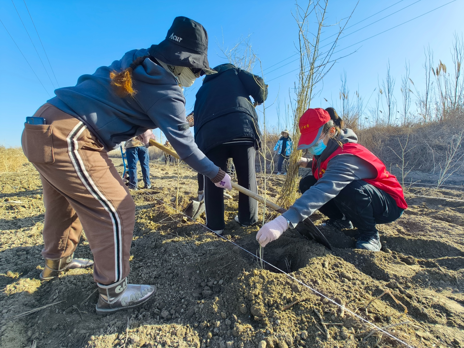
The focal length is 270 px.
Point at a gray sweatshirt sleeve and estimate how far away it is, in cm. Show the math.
Position in the image: (330, 185)
Opposite edges: (286, 218), (363, 160)
Size in pixels = √((363 − 286)² + (218 − 160)²) = 96 px
Physical size ≈ 50.4 cm
Distance = focal length × physical size ÷ size in pixels = 270 × 50.4 ÷ 96 = 141.8 cm
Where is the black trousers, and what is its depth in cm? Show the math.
Position in the image: (358, 204)
Opposite edges: (299, 188), (401, 215)
Size in pixels = √((401 − 299)² + (215 − 188)²) = 106 px
Physical size ≈ 61.8 cm
Distance = focal length × physical size ÷ size in pixels = 270 × 61.8 ÷ 106 = 157.4 cm
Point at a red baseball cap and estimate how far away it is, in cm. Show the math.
Position in the image: (311, 126)
Opposite edges: (301, 149), (320, 108)
Size in pixels = √((320 − 301)² + (149 − 108)²) = 45 px
Physical size ≈ 26.6 cm
Distance = focal length × physical size ÷ size in pixels = 270 × 26.6 ÷ 45 = 159.6 cm
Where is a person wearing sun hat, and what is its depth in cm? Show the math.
Position in the image: (88, 160)
Opposite edges: (46, 280), (174, 18)
Size in pixels = √((174 − 46)² + (280 − 18)²) = 292 px
Physical size ≈ 121.8 cm
Distance = focal length × physical size ÷ size in pixels = 270 × 121.8 ÷ 292 = 112.6 cm
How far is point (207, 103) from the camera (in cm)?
172.1
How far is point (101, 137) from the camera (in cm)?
112.5
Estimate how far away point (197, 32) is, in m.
1.183
